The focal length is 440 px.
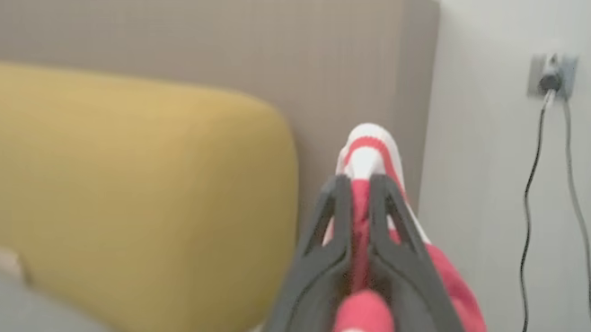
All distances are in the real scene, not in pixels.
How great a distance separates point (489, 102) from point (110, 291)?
836 millimetres

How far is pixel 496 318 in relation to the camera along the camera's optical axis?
3.439 ft

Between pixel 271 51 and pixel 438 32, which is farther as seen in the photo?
pixel 438 32

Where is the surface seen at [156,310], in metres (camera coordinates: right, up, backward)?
(-0.211, -0.224, -0.716)

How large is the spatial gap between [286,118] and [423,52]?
0.318m

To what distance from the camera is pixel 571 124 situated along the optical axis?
0.870 m

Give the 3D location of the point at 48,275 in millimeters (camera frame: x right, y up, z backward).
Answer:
(-438, -196, -846)

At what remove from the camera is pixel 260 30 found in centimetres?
88.1

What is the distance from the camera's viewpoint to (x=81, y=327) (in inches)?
26.25

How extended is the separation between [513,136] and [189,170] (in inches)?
27.70

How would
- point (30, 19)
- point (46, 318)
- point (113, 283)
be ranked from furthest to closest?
1. point (30, 19)
2. point (113, 283)
3. point (46, 318)

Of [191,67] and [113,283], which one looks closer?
[113,283]

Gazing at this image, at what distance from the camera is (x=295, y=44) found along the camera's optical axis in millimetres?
844

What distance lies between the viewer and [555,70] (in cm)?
85.2

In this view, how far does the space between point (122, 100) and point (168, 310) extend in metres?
0.336

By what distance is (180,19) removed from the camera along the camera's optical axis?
3.241 feet

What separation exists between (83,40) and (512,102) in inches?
42.13

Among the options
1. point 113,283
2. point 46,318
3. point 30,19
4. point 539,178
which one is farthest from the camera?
point 30,19

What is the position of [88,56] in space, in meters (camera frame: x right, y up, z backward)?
(-0.524, 0.283, -1.180)

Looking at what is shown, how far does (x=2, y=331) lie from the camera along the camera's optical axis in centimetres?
63.6

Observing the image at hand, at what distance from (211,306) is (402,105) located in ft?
1.601

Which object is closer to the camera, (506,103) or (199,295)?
(199,295)

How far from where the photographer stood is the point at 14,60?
4.459 feet
